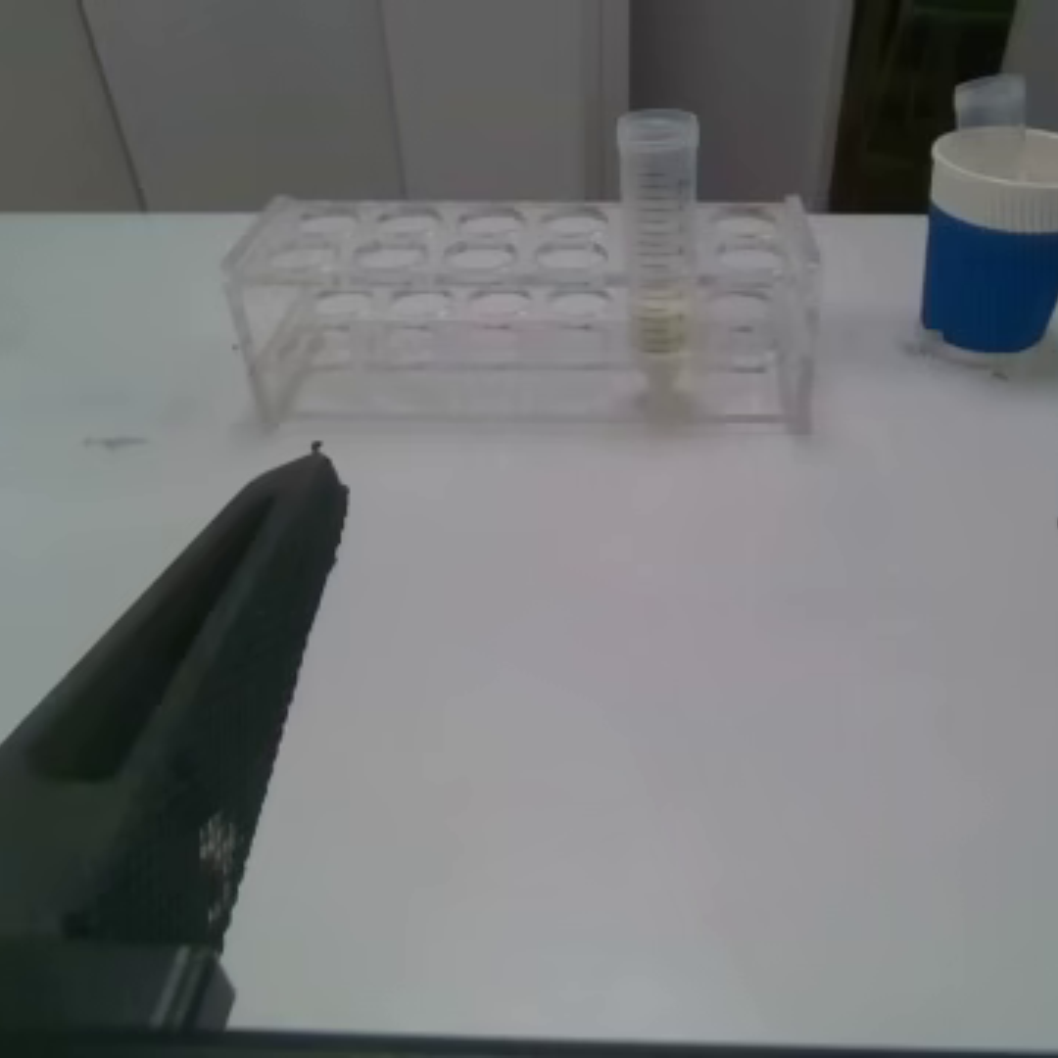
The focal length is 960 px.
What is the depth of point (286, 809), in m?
0.270
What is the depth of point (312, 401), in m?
0.422
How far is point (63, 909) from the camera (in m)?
0.065
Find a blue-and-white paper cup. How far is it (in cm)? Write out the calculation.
Position in the image: (1015, 245)
Edge pixels: (1010, 356), (1026, 130)
Span in the image = √((1026 − 1010)² + (356 − 130)²) = 227 px
Physical span ≈ 10.3 cm
Distance from the camera = focal length × physical span ÷ span in the image = 960 × 10.3 ÷ 227 = 43.6 cm
